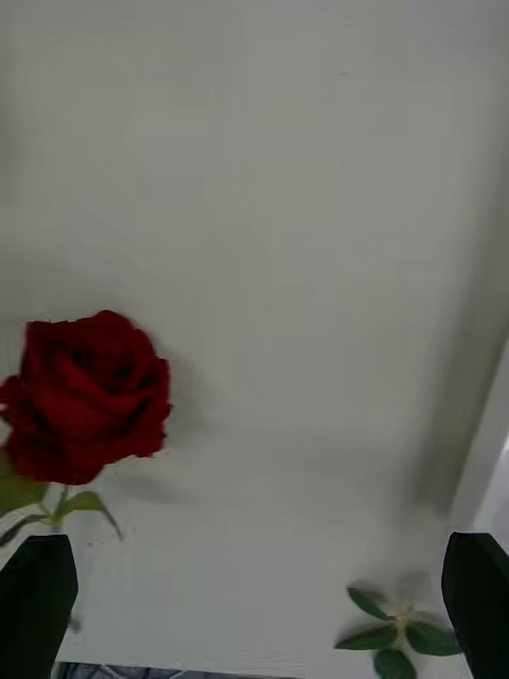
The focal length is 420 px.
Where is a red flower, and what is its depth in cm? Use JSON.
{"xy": [73, 401], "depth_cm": 19.4}
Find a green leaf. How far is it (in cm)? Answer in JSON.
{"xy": [421, 638], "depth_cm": 34.9}
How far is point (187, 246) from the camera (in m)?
0.222
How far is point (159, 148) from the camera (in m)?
0.203
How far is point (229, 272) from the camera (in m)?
0.228
